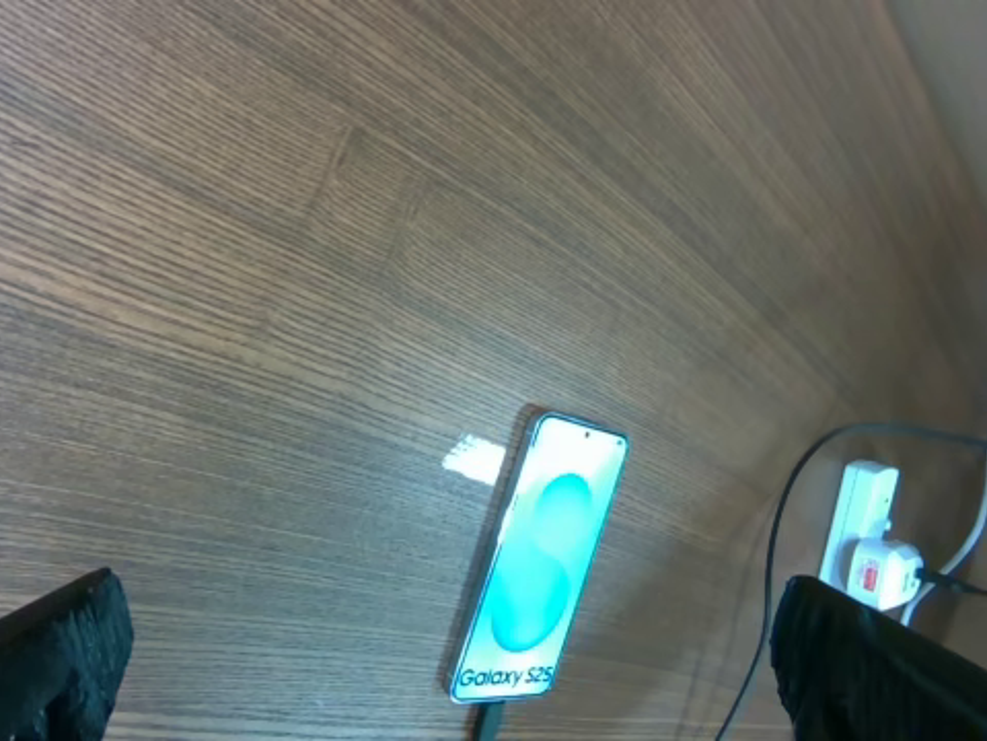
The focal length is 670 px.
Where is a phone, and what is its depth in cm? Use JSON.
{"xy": [572, 451], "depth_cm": 33.0}
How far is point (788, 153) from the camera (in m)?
0.410
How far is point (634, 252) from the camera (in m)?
0.342
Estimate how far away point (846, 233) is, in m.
0.471
